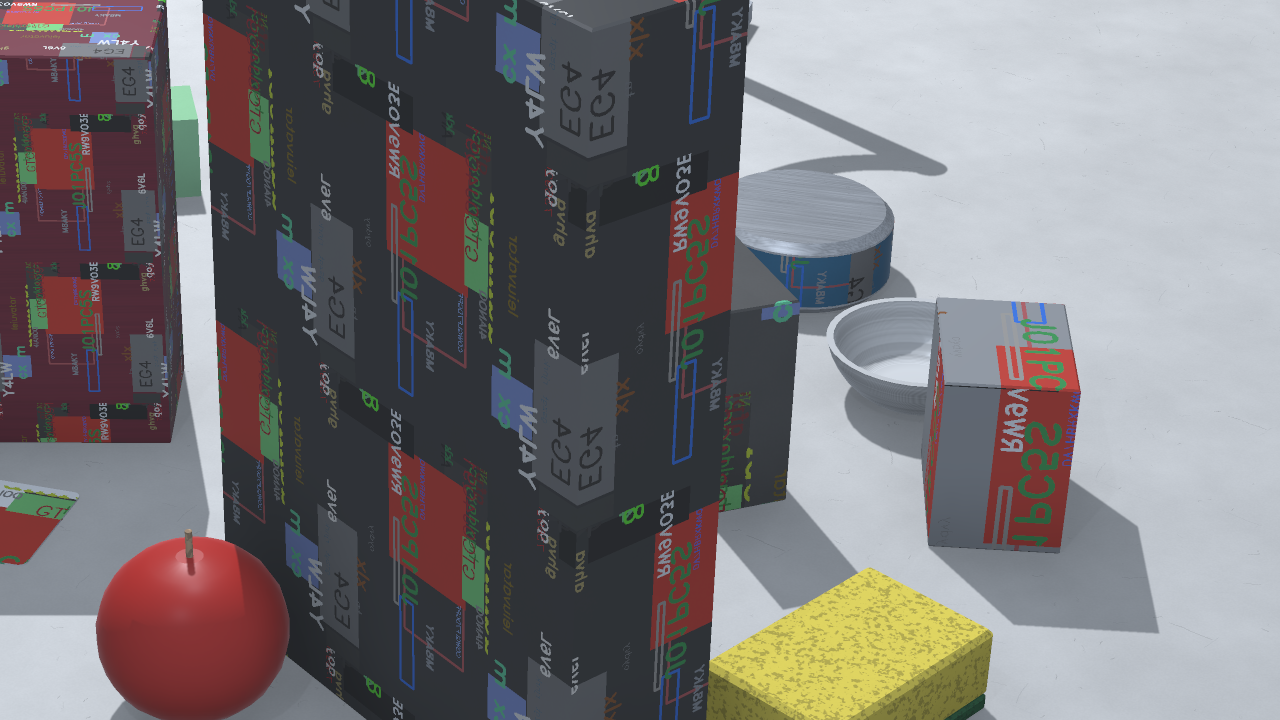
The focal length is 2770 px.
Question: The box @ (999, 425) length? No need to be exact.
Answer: 10 cm

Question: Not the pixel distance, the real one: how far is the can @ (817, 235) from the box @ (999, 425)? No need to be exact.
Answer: 21 cm

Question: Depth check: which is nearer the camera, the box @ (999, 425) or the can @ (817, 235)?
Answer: the box

